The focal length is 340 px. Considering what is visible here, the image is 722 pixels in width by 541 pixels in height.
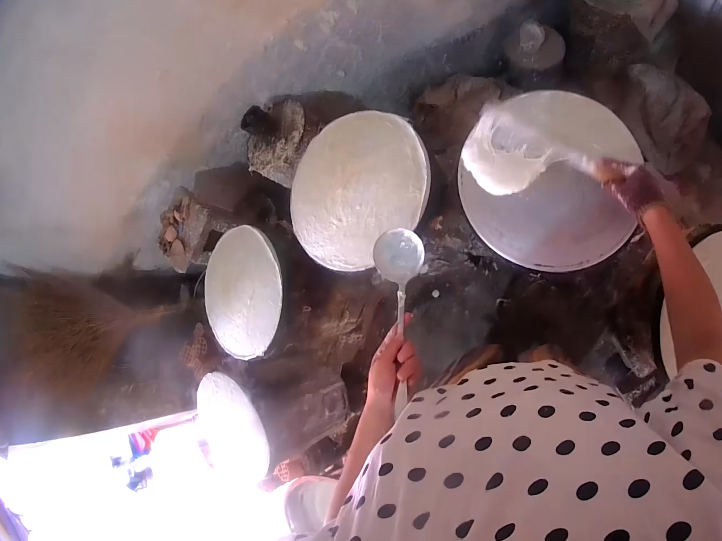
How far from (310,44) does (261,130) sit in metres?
0.320

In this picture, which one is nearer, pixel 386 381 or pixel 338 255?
pixel 386 381

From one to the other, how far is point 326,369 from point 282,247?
57.8cm

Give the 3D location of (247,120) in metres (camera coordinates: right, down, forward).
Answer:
(-0.385, -0.463, 0.971)

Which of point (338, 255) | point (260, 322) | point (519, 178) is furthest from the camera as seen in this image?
point (260, 322)

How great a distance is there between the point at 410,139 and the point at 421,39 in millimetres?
701

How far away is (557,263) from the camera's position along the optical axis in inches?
21.44

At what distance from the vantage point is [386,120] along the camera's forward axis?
0.726 metres

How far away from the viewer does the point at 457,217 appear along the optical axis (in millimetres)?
896

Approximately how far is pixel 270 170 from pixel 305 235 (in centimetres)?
37.5

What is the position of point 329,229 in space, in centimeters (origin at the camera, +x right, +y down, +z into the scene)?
(-7.4, -9.3, 78.5)

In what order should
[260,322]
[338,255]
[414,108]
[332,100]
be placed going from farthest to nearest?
[414,108]
[332,100]
[260,322]
[338,255]

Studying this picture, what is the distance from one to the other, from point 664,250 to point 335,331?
1.012m

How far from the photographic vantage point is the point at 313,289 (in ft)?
3.229

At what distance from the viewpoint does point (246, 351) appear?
3.044ft

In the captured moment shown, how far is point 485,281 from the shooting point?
4.508 feet

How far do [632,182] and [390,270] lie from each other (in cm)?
44.2

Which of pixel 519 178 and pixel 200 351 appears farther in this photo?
pixel 200 351

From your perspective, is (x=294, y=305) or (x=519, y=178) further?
(x=294, y=305)

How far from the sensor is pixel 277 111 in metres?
1.051

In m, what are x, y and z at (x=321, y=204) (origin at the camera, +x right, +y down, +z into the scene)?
(-0.095, -0.154, 0.791)

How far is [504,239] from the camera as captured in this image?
0.599 meters

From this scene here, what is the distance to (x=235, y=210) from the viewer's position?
4.726 feet
